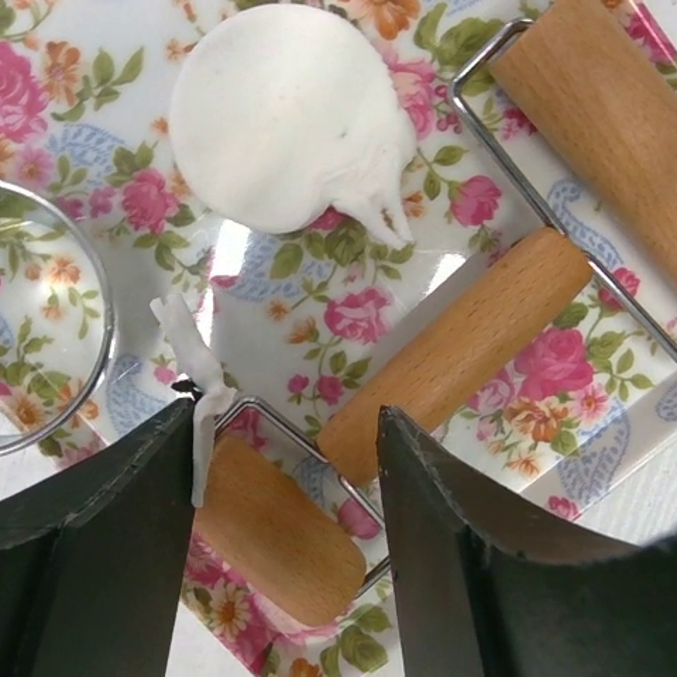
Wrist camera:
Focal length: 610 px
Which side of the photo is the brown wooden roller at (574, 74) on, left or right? Right.
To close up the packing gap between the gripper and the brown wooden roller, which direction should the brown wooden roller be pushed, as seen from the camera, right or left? Left.
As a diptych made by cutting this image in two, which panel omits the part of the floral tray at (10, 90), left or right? Right.
